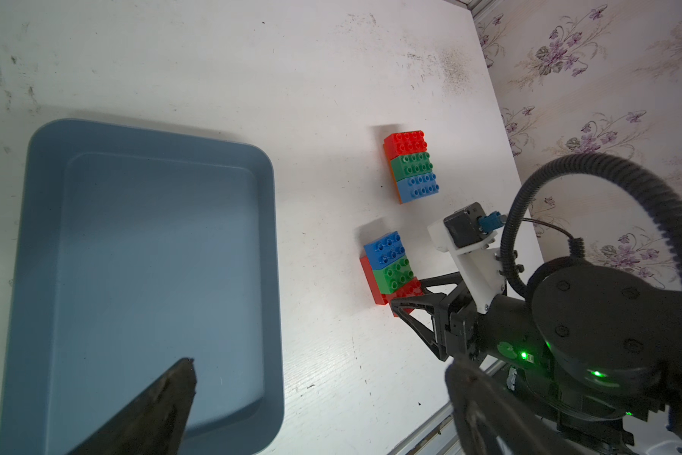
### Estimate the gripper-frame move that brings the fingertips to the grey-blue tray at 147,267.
16.6 centimeters left; 5.5 centimeters down; 13.4 centimeters forward

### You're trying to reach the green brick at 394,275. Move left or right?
right

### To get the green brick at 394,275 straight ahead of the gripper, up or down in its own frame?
down

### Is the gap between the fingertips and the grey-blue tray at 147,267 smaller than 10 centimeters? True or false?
false

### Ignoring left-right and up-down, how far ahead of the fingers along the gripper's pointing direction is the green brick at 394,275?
20.2 centimeters

